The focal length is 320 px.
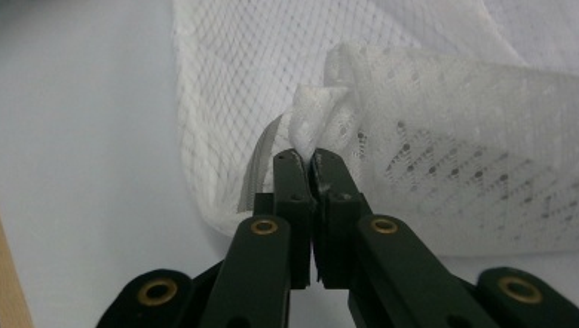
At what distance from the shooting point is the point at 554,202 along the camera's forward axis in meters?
0.12

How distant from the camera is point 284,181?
86 millimetres

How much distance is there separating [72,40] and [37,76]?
3.7cm

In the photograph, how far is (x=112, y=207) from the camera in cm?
17.7

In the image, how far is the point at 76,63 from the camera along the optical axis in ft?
0.77

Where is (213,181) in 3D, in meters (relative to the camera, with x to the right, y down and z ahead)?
(-0.039, 0.009, 0.166)

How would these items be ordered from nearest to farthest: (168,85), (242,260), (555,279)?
1. (242,260)
2. (555,279)
3. (168,85)

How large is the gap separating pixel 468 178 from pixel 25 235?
23.3 cm

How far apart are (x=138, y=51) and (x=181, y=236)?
14.3 centimetres

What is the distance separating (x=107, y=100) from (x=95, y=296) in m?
0.12

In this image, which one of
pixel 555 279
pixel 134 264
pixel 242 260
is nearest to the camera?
pixel 242 260

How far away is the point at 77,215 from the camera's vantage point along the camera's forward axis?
180mm

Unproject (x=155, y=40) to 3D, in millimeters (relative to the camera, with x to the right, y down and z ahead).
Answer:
(-95, -87, 227)

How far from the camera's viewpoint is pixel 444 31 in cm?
18.4

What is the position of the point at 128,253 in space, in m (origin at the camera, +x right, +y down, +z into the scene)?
(-0.082, 0.046, 0.163)

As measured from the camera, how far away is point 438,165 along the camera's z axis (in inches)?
5.38

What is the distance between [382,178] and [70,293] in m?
0.16

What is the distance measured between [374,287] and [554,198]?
0.11 m

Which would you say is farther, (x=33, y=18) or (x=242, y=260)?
(x=33, y=18)

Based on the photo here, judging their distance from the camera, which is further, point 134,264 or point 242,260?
point 134,264

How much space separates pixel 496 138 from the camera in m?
0.13

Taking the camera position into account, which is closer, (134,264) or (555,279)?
(555,279)

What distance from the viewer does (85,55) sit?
0.24 meters
